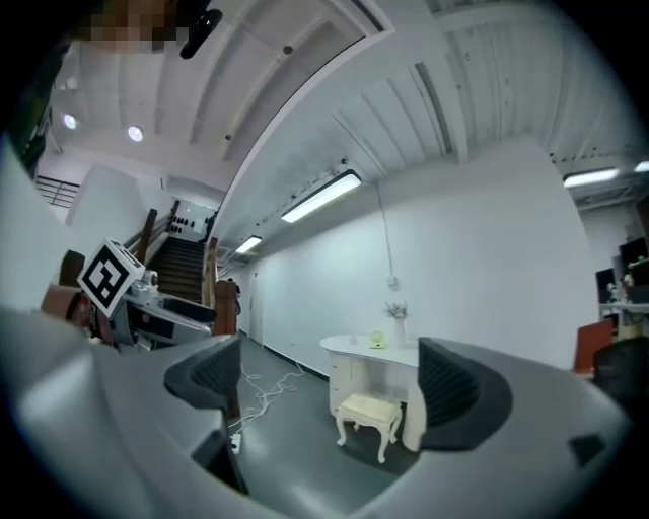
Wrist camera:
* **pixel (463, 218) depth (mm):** 1077
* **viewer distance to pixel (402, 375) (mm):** 1197
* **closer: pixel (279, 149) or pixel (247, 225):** pixel (279, 149)
